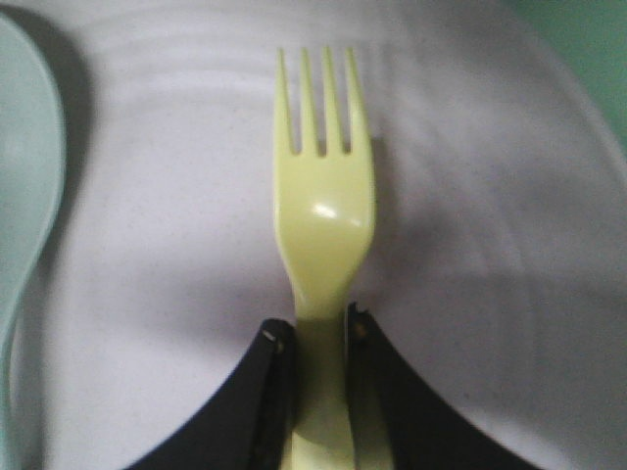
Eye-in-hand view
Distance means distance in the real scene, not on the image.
Kindly provide the distance between the point at (x=623, y=47) and the point at (x=421, y=116). No need to be exact. Reply in plain English.
roughly 5 cm

Camera distance of the point at (x=56, y=311)? No need to be exact. Reply in plain English.
15 cm from the camera.

how much further is the point at (x=623, y=47) than the point at (x=390, y=418) from the cam
No need to be exact. Reply in plain English.
Around 5 cm, I think.

Does the point at (x=411, y=24) lie beyond 20 cm of the camera? True or false?
false

